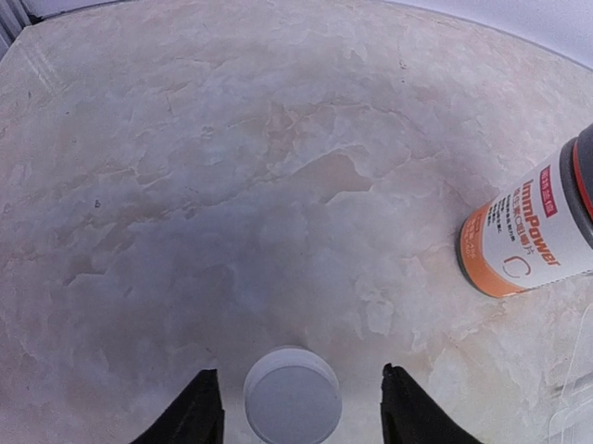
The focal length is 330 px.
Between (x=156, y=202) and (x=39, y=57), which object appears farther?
(x=39, y=57)

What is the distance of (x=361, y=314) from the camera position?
0.153m

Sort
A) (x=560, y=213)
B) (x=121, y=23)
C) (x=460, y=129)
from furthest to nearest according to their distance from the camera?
(x=121, y=23), (x=460, y=129), (x=560, y=213)

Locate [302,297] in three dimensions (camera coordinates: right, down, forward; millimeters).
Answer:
(2, 36, 154)

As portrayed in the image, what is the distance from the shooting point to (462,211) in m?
0.176

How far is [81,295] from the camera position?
0.145 m

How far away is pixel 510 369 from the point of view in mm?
144

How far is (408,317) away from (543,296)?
0.321ft

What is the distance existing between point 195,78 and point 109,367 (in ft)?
0.603

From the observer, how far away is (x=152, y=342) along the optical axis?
141 mm

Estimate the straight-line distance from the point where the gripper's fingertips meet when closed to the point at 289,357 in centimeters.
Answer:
1.0

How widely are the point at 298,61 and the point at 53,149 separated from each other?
18.1cm

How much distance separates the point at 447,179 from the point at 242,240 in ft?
0.409

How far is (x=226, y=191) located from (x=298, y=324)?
3.08 inches

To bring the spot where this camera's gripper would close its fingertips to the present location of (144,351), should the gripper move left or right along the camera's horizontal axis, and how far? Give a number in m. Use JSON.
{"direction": "left", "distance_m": 0.076}

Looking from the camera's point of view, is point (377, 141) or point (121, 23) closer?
point (377, 141)

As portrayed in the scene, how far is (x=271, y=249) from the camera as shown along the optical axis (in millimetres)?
161

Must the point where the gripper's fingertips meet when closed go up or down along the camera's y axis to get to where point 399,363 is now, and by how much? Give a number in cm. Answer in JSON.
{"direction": "down", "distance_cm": 1.8}

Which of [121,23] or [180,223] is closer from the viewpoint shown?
[180,223]

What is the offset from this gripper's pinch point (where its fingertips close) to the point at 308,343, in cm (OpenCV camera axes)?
(0.4, 0.6, 5.2)

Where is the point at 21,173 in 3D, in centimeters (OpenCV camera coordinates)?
(-19.0, -3.4, 16.8)

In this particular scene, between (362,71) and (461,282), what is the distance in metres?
0.153

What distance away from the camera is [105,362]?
134 mm

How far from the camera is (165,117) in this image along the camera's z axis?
18.6 cm

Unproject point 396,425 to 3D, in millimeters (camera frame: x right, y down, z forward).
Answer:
(28, 58, 79)

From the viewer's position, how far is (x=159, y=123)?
0.606ft

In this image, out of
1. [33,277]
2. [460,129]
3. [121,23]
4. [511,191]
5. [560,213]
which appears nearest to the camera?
[560,213]
